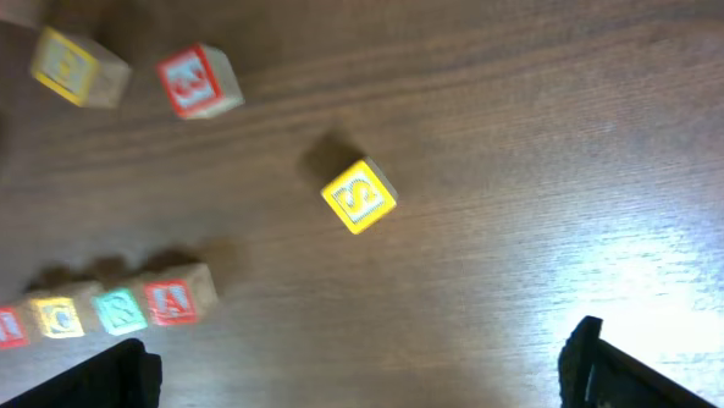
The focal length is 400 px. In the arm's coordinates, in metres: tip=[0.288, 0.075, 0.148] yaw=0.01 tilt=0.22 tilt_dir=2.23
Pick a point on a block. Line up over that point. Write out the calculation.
Block: at (360, 196)
Where the gripper would land: (372, 222)
Gap right in the image ≈ -0.006 m
Gap up in the image ≈ 0.015 m
Image right, in the arm's axes = (cos(yaw), sin(yaw)) = (cos(0.01), sin(0.01)) = (1.000, 0.010)
Image up, in the arm's axes = (-sin(yaw), cos(yaw)) = (-0.010, 1.000)
Move = gap right * image right + gap up * image up = -0.006 * (1.000, 0.010) + 0.015 * (-0.010, 1.000) = (-0.006, 0.015) m
Goal = tip + move = (0.288, 0.075) + (-0.006, 0.015) = (0.282, 0.090) m
Length of the move = sqrt((-0.006)^2 + 0.015^2) = 0.016 m
Already lined up (within 0.02 m)? 0.016 < 0.02, so yes
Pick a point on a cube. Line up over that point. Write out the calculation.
Cube: at (81, 71)
Where the gripper would land: (372, 222)
Gap right in the image ≈ -0.167 m
Gap up in the image ≈ 0.082 m
Image right, in the arm's axes = (cos(yaw), sin(yaw)) = (cos(0.01), sin(0.01)) = (1.000, 0.010)
Image up, in the arm's axes = (-sin(yaw), cos(yaw)) = (-0.010, 1.000)
Move = gap right * image right + gap up * image up = -0.167 * (1.000, 0.010) + 0.082 * (-0.010, 1.000) = (-0.168, 0.080) m
Goal = tip + move = (0.288, 0.075) + (-0.168, 0.080) = (0.120, 0.155) m
Length of the move = sqrt((-0.168)^2 + 0.080^2) = 0.186 m
Already lined up (within 0.02 m)? 0.186 >= 0.02, so no
